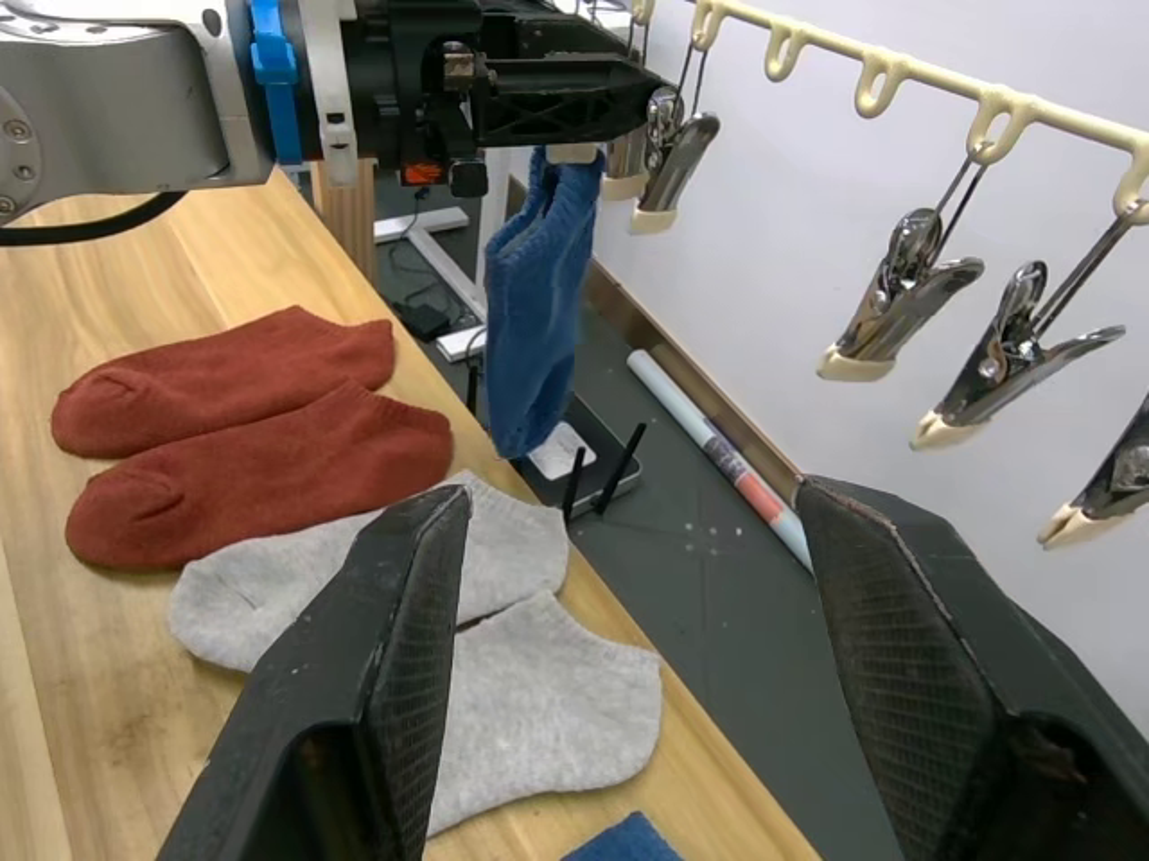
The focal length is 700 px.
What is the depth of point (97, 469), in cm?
38.9
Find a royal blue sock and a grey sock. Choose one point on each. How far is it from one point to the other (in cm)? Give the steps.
Royal blue sock: at (541, 252), depth: about 31.7 cm
Grey sock: at (557, 704), depth: about 32.7 cm
Difference in the image plane: about 20.9 cm
Depth difference = 32.7 - 31.7 = 1.0 cm
Straight-line distance = sqrt(difference in the image plane^2 + depth difference^2) = sqrt(20.9^2 + 1.0^2) = 20.9 cm
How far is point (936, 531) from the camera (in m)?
0.076
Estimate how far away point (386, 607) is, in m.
0.068
